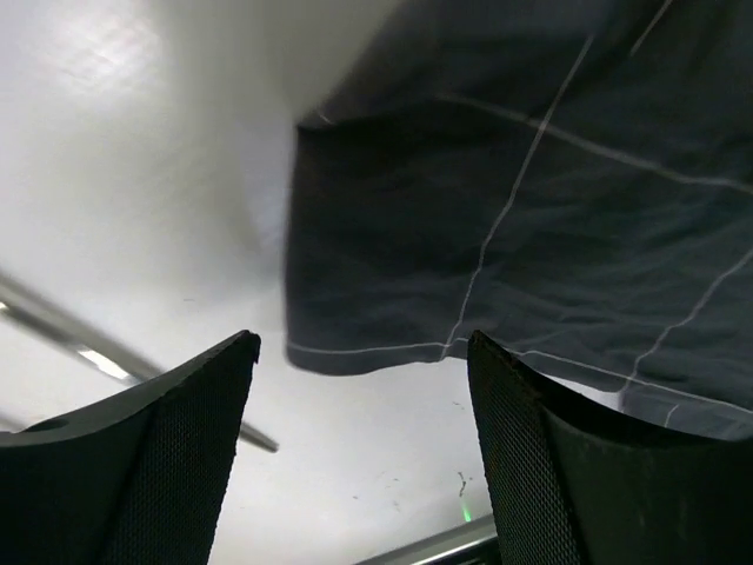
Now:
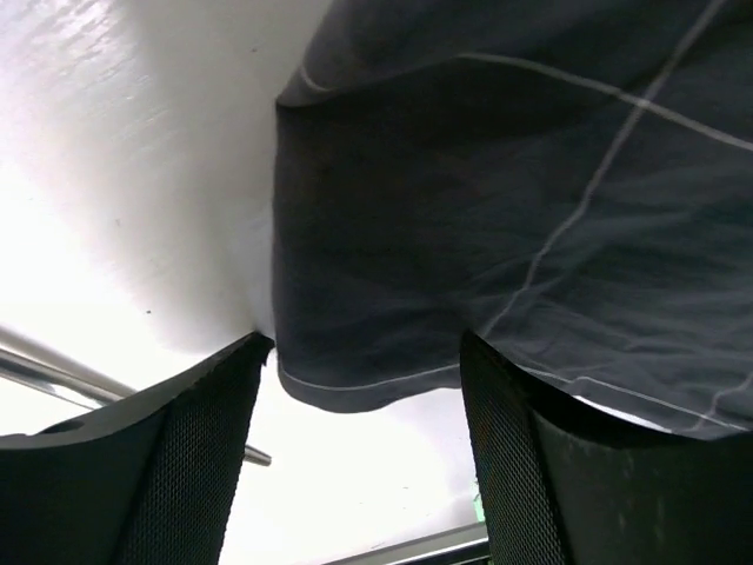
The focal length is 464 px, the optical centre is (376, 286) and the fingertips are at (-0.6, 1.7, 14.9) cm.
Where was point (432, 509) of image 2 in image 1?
[420, 507]
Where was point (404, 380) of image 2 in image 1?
[386, 350]
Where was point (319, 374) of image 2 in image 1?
[318, 339]
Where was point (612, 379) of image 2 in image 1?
[555, 351]
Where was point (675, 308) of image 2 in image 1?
[589, 281]
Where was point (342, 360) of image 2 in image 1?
[338, 327]
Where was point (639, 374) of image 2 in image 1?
[575, 344]
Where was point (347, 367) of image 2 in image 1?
[341, 333]
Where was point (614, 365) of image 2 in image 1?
[554, 337]
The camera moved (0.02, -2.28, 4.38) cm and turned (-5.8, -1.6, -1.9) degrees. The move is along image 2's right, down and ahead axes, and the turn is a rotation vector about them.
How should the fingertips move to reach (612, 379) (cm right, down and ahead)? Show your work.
In image 1: (555, 351)
Lens distortion: small
Corrected for the turn = (555, 351) rotated by (5.8, 1.6, 1.9) degrees = (567, 310)
Parallax in y = 310 - 379 = -69 px
Pixels from centre = 310 - 286 = 24 px
Depth = (focal length * move down - pixels from centre * move ahead) / parallax = (464 * (-2.28) - 24 * 4.38) / (-69) = (-1057.92 - 105.12) / (-69) = -1163.04 / (-69) = 16.9 cm
Right of the camera = (x - centre x) * depth / focal length = (612 - 376) * 16.9 / 464 = 8.6 cm
Down from the camera = (y - centre y) * depth / focal length = (379 - 286) * 16.9 / 464 = 3.4 cm
From the fingertips = (right, down, depth) - fingertips = (8.6, 3.4, 16.9) - (-0.6, 1.7, 14.9) = (9.2, 1.7, 2.0) cm
Would closing now pinch that exact spot? no
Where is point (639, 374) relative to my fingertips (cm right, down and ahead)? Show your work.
In image 1: (575, 344)
Lens distortion: small
Corrected for the turn = (575, 344) rotated by (5.8, 1.6, 1.9) degrees = (588, 304)
Parallax in y = 304 - 374 = -70 px
Pixels from centre = 304 - 286 = 18 px
Depth = (focal length * move down - pixels from centre * move ahead) / parallax = (464 * (-2.28) - 18 * 4.38) / (-70) = (-1057.92 - 78.84) / (-70) = -1136.76 / (-70) = 16.2 cm
Right of the camera = (x - centre x) * depth / focal length = (639 - 376) * 16.2 / 464 = 9.2 cm
Down from the camera = (y - centre y) * depth / focal length = (374 - 286) * 16.2 / 464 = 3.1 cm
From the fingertips = (right, down, depth) - fingertips = (9.2, 3.1, 16.2) - (-0.6, 1.7, 14.9) = (9.8, 1.4, 1.3) cm
Would closing now pinch that exact spot? no
